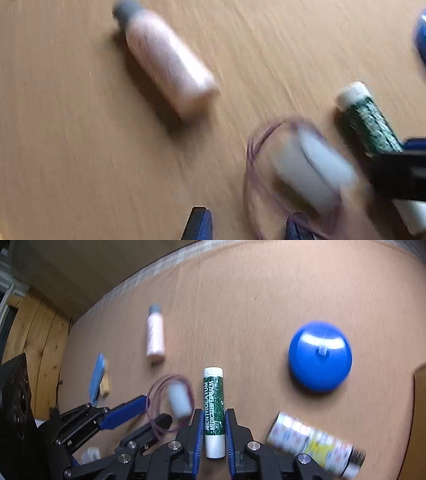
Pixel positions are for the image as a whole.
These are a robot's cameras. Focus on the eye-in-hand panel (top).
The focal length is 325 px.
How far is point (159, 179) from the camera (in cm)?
12.2
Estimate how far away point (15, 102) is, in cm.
12.9
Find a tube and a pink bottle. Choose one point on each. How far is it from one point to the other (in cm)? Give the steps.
Tube: pixel (369, 125), depth ~ 12.4 cm
Pink bottle: pixel (168, 61), depth ~ 12.1 cm
Gap across the image ~ 8.3 cm
Depth gap = 12.4 - 12.1 = 0.3 cm
Straight-line distance = sqrt(gap across the image**2 + depth gap**2) = sqrt(8.3**2 + 0.3**2) = 8.3 cm
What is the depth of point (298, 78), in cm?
14.2
